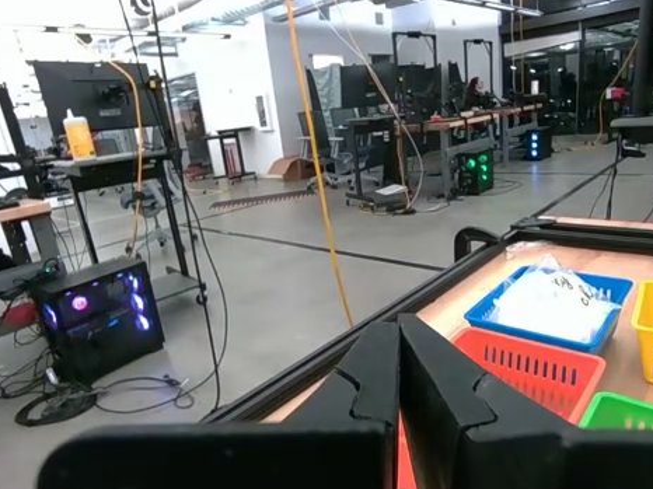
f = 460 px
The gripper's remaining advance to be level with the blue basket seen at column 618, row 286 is 31.5 cm.
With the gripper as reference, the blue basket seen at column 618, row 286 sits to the right.
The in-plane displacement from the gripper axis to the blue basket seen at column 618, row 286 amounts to 25.4 cm right and 13.0 cm down.
